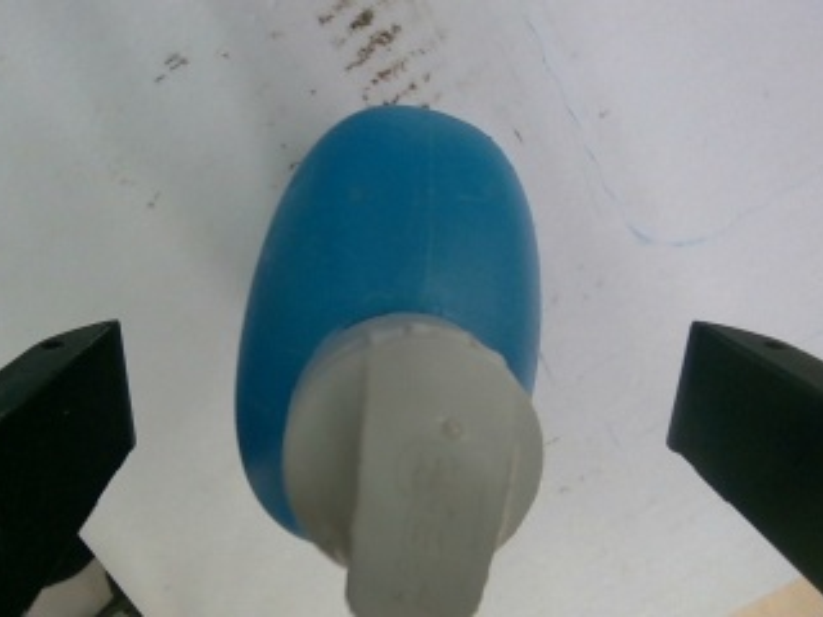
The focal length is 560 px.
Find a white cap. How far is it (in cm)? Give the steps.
Pixel: (412, 443)
Edges: (284, 465), (541, 465)
Apparent span = 541 - 284 = 257 px
Actual span ≈ 3.1 cm
Distance = focal length · actual span / apparent span = 560 · 3.1 / 257 = 6.8 cm
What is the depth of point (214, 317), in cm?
25.5
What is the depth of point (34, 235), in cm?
24.4
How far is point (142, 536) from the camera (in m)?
0.274
